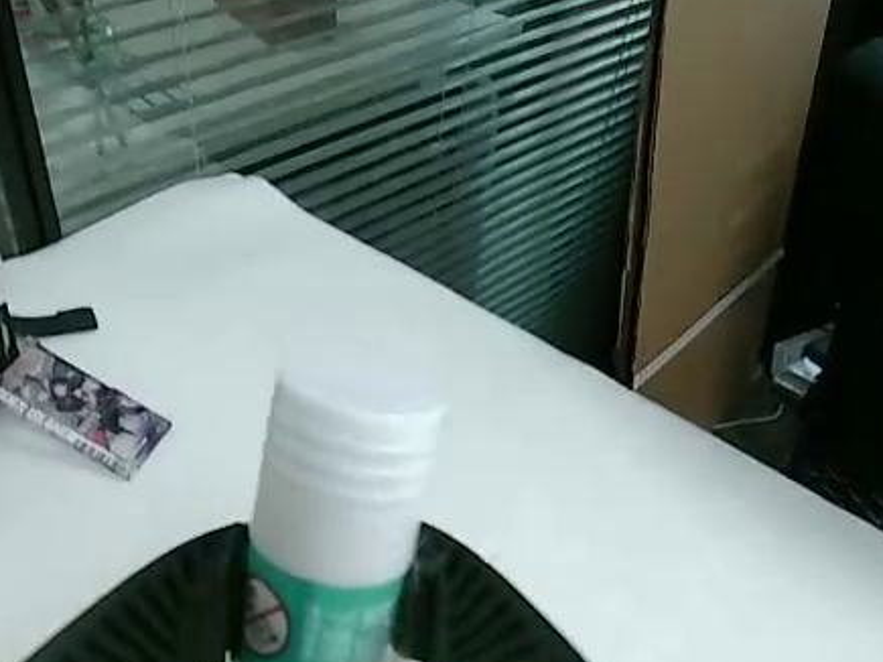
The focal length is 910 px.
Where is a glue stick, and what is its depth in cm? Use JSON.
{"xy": [352, 439], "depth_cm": 11.7}
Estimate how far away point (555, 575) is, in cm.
45.8
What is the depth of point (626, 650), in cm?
42.5
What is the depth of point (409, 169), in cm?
99.8
